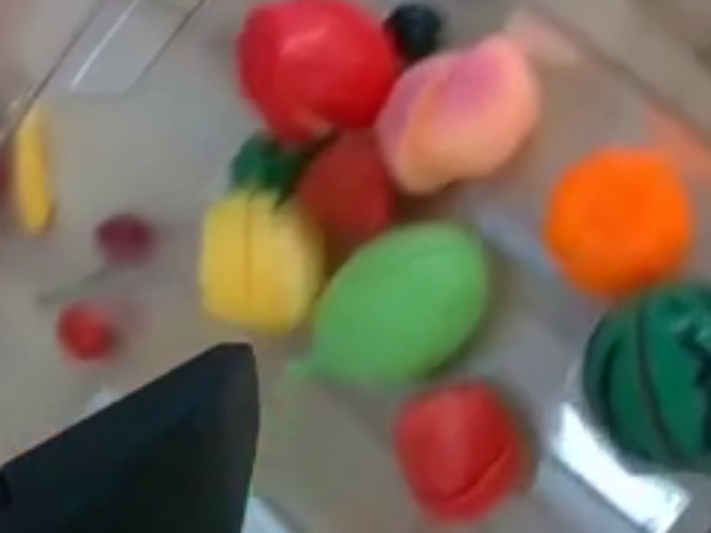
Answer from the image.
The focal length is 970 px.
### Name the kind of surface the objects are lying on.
A pale, greyish-beige surface

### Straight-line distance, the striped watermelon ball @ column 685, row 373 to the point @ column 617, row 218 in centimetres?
6.0 cm

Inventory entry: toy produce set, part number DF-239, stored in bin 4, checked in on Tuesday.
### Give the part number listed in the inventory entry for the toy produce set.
DF-239

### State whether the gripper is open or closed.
It isn't possible to tell, as only one dark part that may belong to the gripper is in view.

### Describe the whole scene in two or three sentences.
Colourful toy fruits and vegetables, including a pineapple, a peach and a watermelon, are scattered over a pale surface. A dark, angular shape, probably part of the gripper, comes in from the lower left, and the picture is rather blurry.

